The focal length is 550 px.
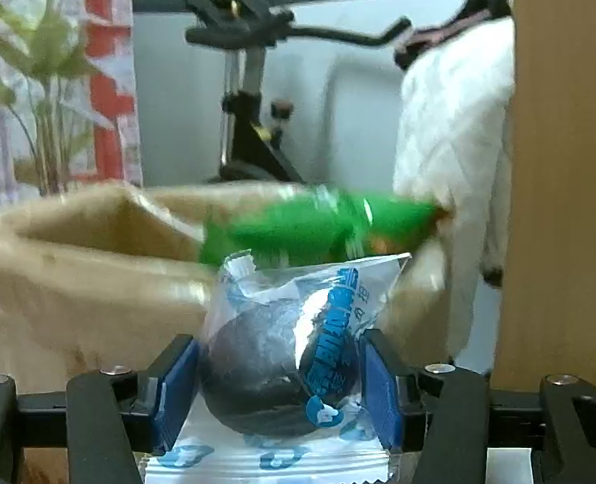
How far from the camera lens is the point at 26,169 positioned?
1078mm

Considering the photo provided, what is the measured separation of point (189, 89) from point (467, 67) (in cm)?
99.3

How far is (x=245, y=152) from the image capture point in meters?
1.408

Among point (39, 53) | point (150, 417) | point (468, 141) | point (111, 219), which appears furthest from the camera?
point (39, 53)

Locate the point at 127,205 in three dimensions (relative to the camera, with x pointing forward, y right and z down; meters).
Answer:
(0.499, -0.156, -0.033)

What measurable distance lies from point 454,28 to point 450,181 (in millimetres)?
317

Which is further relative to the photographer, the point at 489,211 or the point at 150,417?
the point at 489,211

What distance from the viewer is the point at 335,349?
129mm

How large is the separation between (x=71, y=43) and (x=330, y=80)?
27.32 inches

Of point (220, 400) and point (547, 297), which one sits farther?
point (547, 297)

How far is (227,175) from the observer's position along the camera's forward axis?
4.712 feet

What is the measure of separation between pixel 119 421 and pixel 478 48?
0.808m

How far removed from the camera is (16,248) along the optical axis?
0.303 metres

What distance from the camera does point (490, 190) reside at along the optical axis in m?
0.772

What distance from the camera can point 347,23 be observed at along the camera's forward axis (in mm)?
1420

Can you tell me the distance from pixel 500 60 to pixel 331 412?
0.718m

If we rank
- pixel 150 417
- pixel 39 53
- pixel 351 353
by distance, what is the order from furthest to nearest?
pixel 39 53, pixel 351 353, pixel 150 417

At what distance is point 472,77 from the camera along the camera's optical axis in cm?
74.4

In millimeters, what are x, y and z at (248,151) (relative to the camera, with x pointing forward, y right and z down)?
(1402, -124, -227)

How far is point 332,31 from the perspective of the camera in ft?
4.517

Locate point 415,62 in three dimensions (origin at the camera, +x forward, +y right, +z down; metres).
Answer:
(0.946, 0.210, -0.316)

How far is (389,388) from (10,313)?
0.950ft

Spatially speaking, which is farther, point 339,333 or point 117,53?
point 117,53
